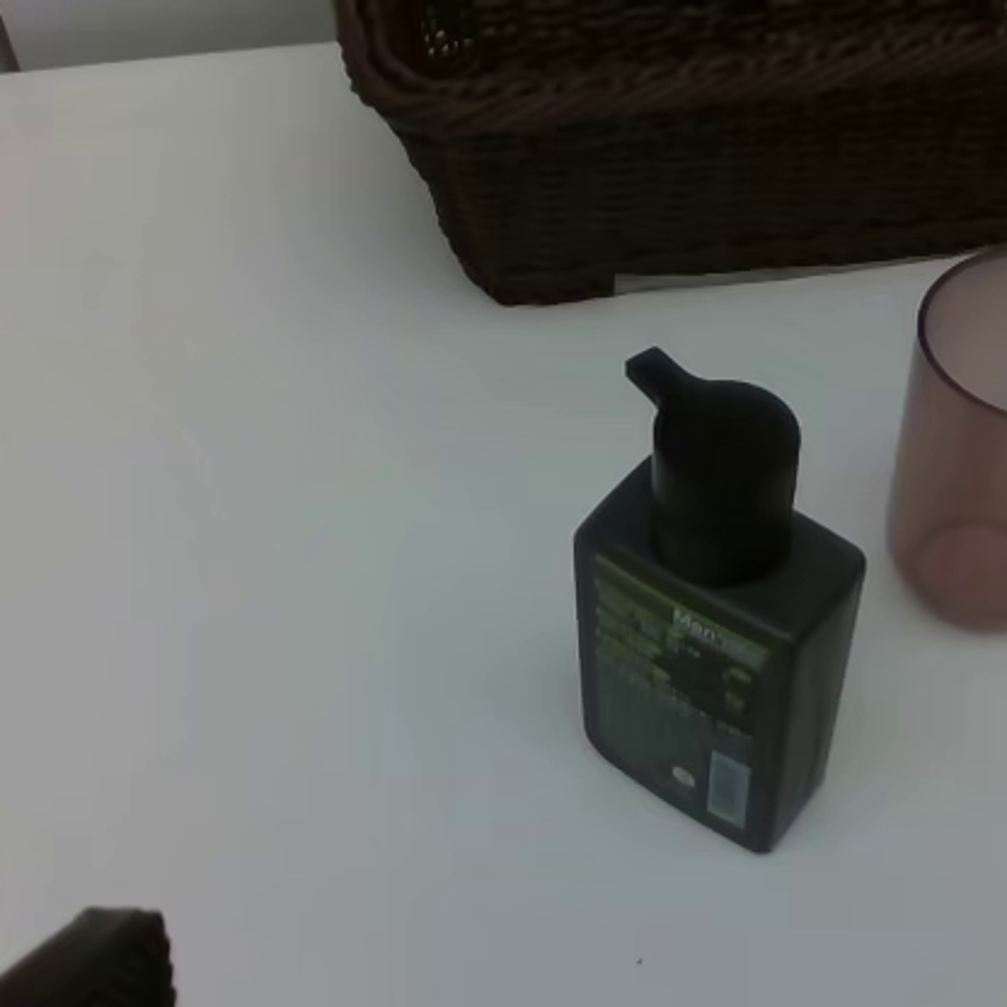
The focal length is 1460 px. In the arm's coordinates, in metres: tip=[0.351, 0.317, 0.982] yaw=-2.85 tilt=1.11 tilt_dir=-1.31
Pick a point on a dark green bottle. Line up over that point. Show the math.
Dark green bottle: pixel (717, 630)
Where the gripper would land: below the image
Offset right in the image ≈ 0.030 m
Offset up in the image ≈ 0.148 m
Image right, in the arm's axes = (cos(yaw), sin(yaw)) = (cos(-2.85), sin(-2.85)) = (-0.958, -0.287)
Image up, in the arm's axes = (-sin(yaw), cos(yaw)) = (0.287, -0.958)
Move = offset right · image right + offset up · image up = 0.030 · (-0.958, -0.287) + 0.148 · (0.287, -0.958) = (0.014, -0.150) m
Target = tip + move = (0.351, 0.317) + (0.014, -0.150) = (0.365, 0.167) m
Length of the move = √(0.014² + (-0.150)²) = 0.151 m
Lined up before moving (within 0.02 m)? 0.151 ≥ 0.02, so no
